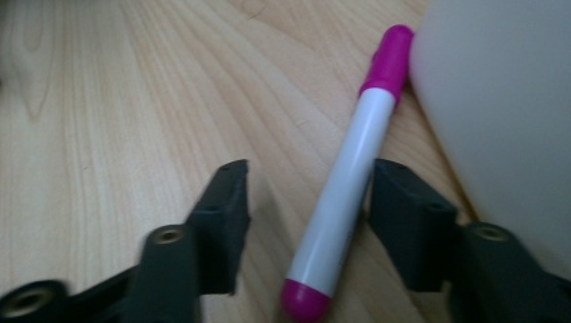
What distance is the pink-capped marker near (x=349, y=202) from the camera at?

0.085 m

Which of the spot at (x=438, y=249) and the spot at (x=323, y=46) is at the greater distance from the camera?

The spot at (x=323, y=46)

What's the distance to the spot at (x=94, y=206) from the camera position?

0.111 m

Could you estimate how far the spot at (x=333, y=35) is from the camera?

0.155 m

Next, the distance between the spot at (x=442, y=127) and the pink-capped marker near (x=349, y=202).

0.054 m

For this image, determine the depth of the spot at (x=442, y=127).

0.110 m

